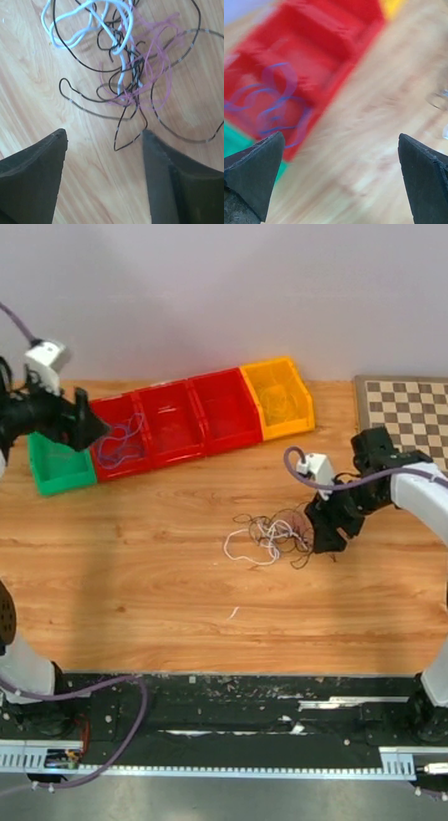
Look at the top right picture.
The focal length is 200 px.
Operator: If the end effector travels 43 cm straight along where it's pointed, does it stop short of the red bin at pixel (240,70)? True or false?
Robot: false
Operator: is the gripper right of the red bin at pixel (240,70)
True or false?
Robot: true
